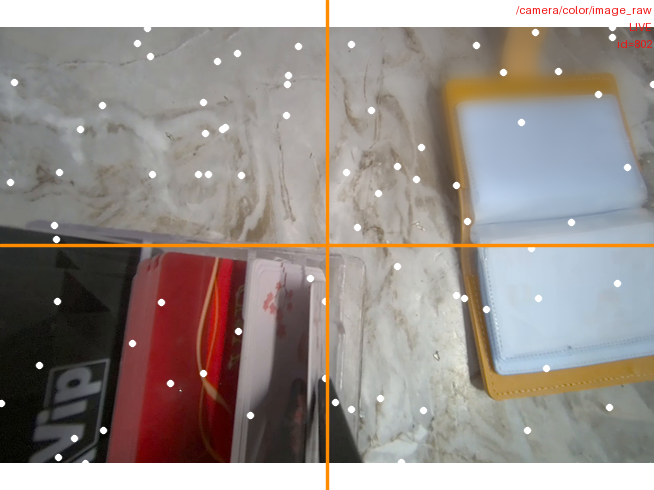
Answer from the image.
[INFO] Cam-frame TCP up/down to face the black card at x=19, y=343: up
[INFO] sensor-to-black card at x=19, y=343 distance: 7.3 centimeters
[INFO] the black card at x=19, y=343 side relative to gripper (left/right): left
